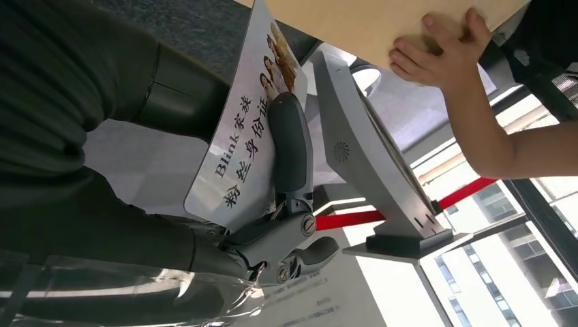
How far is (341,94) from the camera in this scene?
4.479ft

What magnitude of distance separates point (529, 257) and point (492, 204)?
60.3 centimetres

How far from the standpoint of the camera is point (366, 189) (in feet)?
4.009

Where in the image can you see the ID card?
(239, 146)

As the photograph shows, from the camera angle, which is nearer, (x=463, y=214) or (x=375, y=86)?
(x=375, y=86)

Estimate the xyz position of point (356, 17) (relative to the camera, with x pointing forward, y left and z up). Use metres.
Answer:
(0.334, -0.078, 0.172)

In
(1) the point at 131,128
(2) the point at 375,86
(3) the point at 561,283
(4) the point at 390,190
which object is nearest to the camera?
(4) the point at 390,190

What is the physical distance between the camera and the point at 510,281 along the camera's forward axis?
3058 mm

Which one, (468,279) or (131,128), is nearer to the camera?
(131,128)

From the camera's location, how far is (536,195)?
2725 mm

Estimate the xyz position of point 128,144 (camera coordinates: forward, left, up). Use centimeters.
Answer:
(156.8, 85.8, 12.5)

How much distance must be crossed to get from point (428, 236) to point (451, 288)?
117.91 inches

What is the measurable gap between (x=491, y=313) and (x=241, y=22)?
12.451 feet

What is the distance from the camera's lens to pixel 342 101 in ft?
4.371

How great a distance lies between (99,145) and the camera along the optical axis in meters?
1.488

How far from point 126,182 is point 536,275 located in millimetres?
3817

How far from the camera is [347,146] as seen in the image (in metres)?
1.286

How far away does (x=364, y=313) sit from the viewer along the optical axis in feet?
9.578
